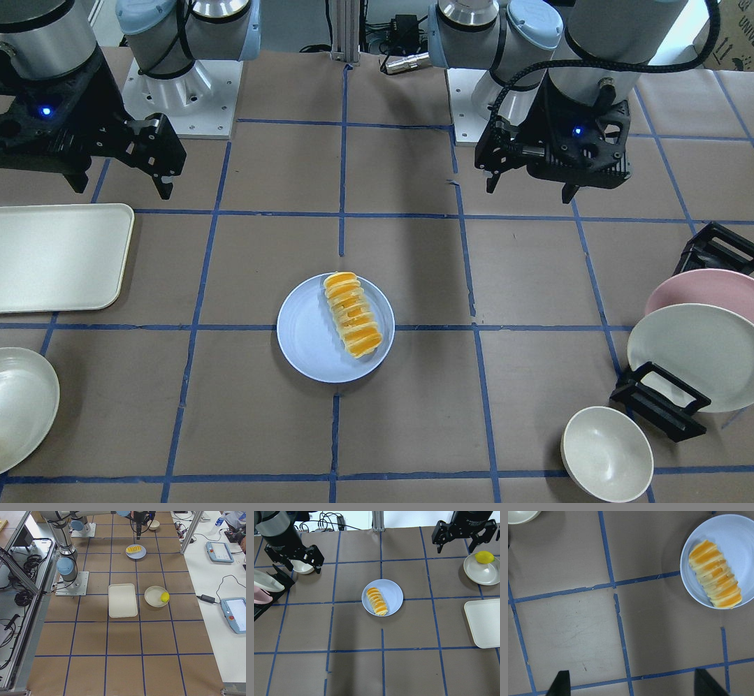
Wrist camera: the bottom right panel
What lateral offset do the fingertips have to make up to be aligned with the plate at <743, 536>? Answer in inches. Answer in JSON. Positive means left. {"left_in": -10.5}
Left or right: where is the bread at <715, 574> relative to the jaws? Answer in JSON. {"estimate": "right"}
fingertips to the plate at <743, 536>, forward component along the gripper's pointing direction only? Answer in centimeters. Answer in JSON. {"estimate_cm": 30.8}
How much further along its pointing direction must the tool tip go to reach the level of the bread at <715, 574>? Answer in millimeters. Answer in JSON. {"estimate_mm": 268}
